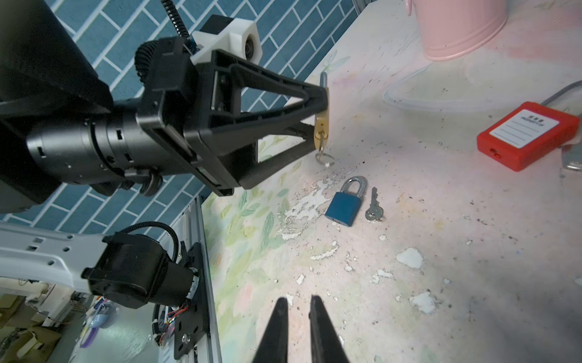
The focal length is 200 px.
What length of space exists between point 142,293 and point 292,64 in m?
0.614

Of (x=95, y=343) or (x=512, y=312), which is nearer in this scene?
(x=512, y=312)

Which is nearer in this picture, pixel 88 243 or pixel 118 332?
pixel 88 243

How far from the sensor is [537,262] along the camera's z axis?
5.60 inches

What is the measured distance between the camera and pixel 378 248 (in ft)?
0.707

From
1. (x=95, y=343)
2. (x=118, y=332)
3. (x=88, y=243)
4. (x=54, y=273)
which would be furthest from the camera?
(x=95, y=343)

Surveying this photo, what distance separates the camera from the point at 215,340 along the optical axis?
0.953 feet

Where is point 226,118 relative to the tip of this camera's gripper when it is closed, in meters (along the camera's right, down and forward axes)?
(-0.040, -0.089, 0.025)

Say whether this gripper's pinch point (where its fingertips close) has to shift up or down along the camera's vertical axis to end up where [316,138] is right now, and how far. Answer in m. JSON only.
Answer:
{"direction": "up", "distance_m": 0.086}

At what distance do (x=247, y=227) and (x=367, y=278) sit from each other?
0.239 m

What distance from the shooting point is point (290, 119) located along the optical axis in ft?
0.427

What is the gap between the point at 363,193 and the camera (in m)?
0.261

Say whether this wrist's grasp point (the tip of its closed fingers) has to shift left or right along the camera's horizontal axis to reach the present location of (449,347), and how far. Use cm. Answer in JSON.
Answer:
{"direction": "right", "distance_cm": 11.2}

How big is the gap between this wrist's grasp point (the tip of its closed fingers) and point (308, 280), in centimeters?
16.2

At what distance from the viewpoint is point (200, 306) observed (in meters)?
0.332

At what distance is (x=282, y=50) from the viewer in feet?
1.889

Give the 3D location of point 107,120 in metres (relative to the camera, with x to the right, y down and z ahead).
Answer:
(-0.126, -0.043, 0.136)

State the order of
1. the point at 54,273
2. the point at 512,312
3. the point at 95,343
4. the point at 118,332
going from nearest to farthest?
the point at 512,312, the point at 54,273, the point at 118,332, the point at 95,343

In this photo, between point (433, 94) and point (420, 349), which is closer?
point (420, 349)

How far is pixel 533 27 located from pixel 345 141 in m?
0.237

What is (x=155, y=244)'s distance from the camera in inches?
12.87

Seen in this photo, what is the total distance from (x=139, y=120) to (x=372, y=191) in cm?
23.2

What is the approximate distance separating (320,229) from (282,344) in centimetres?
21.1

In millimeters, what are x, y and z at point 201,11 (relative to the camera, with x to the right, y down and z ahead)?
(-216, -382, 468)

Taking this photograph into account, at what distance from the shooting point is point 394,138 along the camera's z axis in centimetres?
27.5

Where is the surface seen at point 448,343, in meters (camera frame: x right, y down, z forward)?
(0.111, 0.105, 0.149)

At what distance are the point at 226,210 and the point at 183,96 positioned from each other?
1.246ft
